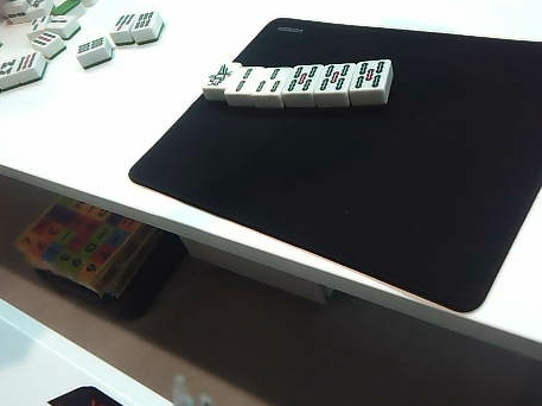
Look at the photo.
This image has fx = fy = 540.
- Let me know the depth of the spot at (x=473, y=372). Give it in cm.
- From where the picture was taken, the spot at (x=473, y=372) is about 108.6 cm away.
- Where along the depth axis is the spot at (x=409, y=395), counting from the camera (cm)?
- The distance from the camera to the spot at (x=409, y=395) is 108.5 cm.
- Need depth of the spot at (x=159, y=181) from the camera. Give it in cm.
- The distance between the lens and the spot at (x=159, y=181) is 53.7 cm.
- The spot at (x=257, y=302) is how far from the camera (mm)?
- From the lens, the spot at (x=257, y=302) is about 1323 mm away.
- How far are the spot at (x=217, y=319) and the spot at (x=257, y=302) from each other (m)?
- distance from the spot at (x=217, y=319) to the spot at (x=257, y=302) is roughly 0.108 m
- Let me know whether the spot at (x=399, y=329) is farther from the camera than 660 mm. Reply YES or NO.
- YES
